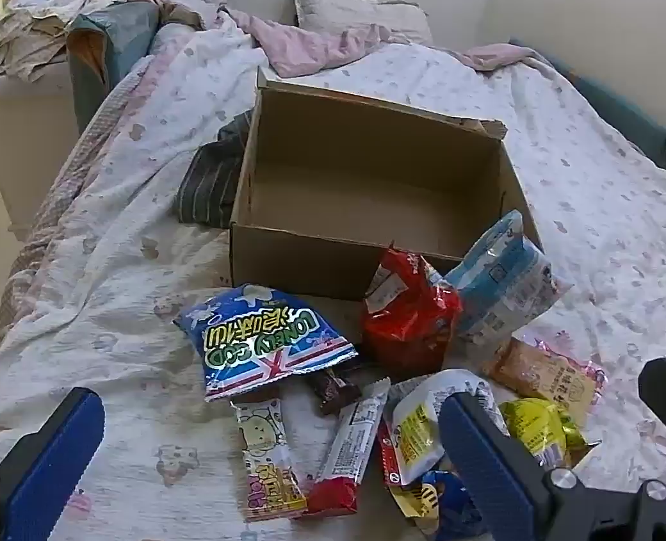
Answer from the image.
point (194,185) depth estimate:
0.400 metres
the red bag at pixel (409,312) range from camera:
0.274 metres
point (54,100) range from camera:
0.608 metres
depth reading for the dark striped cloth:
0.407 metres
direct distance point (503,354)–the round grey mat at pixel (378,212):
no round grey mat in this image
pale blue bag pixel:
(505,280)
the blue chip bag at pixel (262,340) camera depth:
0.256 metres
